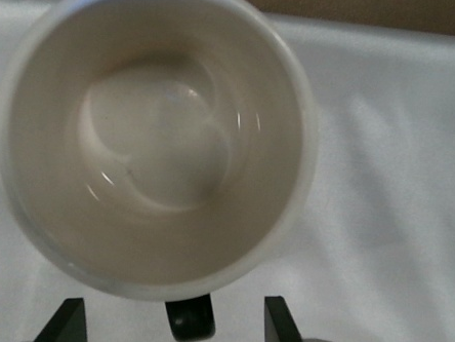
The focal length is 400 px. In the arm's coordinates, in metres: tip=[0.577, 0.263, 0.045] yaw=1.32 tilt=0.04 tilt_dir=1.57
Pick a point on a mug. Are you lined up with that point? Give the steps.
Mug: pixel (153, 133)
Going straight down, the gripper lands at: (175, 309)
Gap right in the image ≈ -0.010 m
Gap up in the image ≈ 0.072 m
Image right, in the arm's axes = (cos(yaw), sin(yaw)) = (cos(1.32), sin(1.32)) = (0.248, 0.969)
Image up, in the arm's axes = (-sin(yaw), cos(yaw)) = (-0.969, 0.248)
Move = gap right × image right + gap up × image up = -0.010 × (0.248, 0.969) + 0.072 × (-0.969, 0.248) = (-0.072, 0.008) m
New position = tip + move = (0.577, 0.263) + (-0.072, 0.008) = (0.505, 0.271) m
Length of the move = √((-0.072)² + 0.008²) = 0.072 m
Lined up (within 0.02 m)? 0.072 ≥ 0.02, so no
